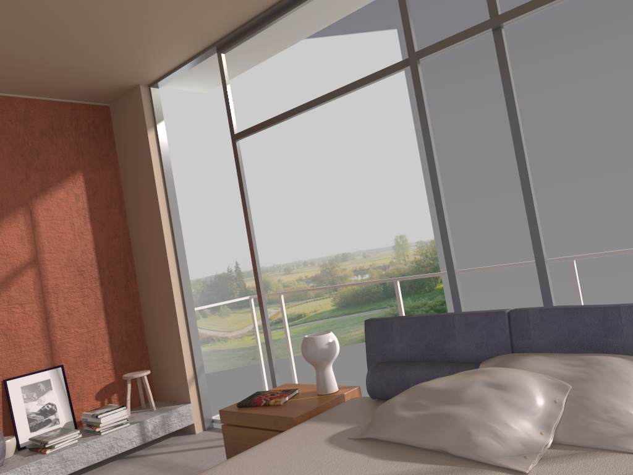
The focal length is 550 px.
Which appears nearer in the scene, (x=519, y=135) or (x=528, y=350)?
(x=528, y=350)

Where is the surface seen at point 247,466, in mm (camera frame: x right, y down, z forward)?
(-276, 915, 2197)

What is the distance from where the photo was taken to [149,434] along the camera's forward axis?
451cm

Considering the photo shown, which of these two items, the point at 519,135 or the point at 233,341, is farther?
the point at 233,341

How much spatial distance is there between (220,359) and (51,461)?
17.8m

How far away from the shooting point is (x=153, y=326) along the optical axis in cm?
514

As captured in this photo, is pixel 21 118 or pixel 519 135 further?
pixel 21 118

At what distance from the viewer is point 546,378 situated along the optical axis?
204cm

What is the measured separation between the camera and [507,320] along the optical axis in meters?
2.51

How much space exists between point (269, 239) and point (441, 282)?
7.39m

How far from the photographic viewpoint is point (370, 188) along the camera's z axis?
74.3ft

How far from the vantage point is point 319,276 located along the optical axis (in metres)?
22.1

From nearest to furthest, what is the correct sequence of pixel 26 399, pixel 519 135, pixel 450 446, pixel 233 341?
pixel 450 446
pixel 519 135
pixel 26 399
pixel 233 341

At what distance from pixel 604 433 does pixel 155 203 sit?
4058mm

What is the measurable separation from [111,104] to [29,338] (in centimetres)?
229

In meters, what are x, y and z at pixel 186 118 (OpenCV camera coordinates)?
(-5.15, -4.73, 21.80)

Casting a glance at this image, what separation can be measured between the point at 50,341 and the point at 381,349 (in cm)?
307

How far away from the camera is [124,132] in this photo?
5188mm

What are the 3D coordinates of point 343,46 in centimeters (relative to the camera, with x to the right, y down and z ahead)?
(112, -796, 2288)

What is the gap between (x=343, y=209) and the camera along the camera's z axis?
22.4m

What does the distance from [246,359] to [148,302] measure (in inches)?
667

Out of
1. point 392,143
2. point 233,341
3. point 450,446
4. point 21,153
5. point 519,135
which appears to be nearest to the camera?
point 450,446

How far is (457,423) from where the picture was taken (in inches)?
77.4
